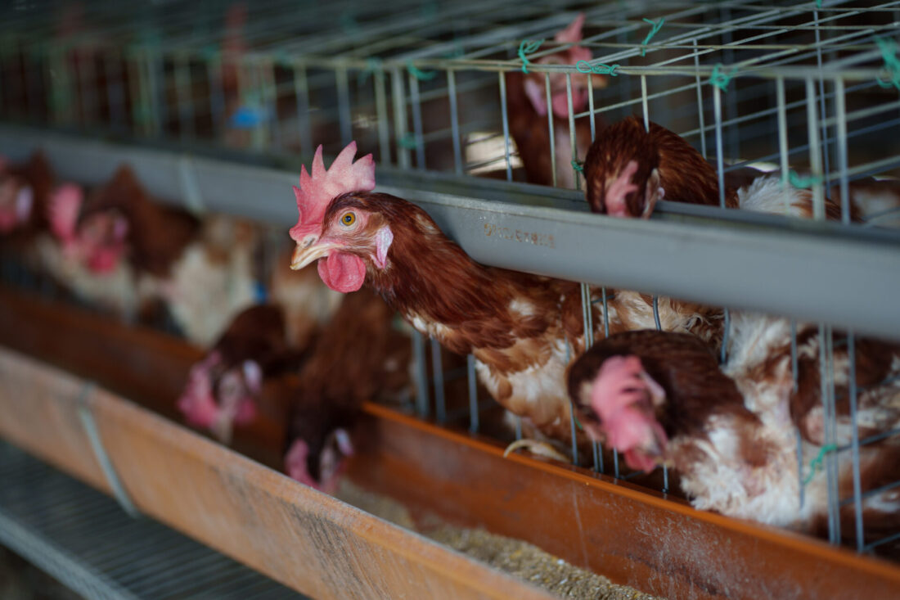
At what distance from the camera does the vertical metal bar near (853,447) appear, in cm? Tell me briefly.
In this image, the depth of the vertical metal bar near (853,447) is roughly 88.5 cm.
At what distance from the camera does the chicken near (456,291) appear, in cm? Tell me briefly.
In this image, the depth of the chicken near (456,291) is roughly 98.1 cm.
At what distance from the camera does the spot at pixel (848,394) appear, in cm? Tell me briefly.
In this image, the depth of the spot at pixel (848,394) is roughly 89.0 cm.
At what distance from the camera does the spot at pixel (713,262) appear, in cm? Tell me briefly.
In this image, the depth of the spot at pixel (713,262) is roughly 81.4 cm.
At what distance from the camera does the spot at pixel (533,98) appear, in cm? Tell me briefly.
In this image, the depth of the spot at pixel (533,98) is roughly 118.3 cm.
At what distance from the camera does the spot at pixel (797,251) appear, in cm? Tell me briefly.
In this image, the depth of the spot at pixel (797,251) is roughly 78.0 cm.
